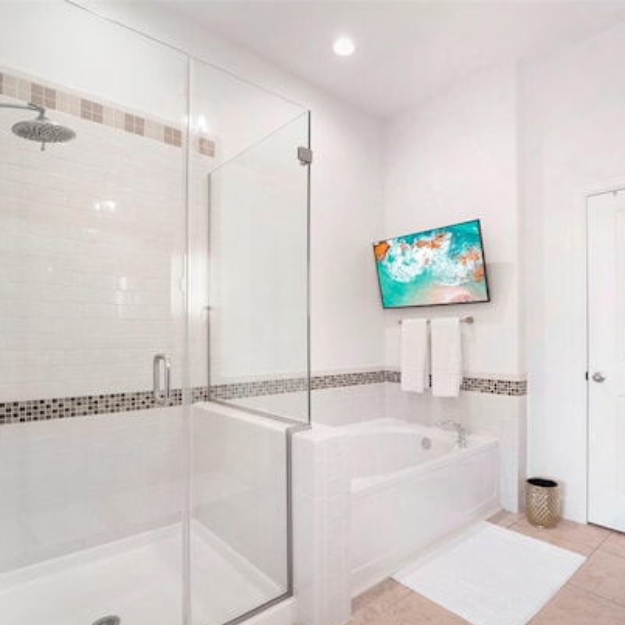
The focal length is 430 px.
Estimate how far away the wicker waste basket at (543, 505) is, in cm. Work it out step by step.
Opposite edges: (543, 477), (543, 528)
Real size ≈ 29.0 cm
Size in pixels = 528 - 477 = 51 px
Depth = focal length · real size / size in pixels = 430 · 29.0 / 51 = 244.5 cm
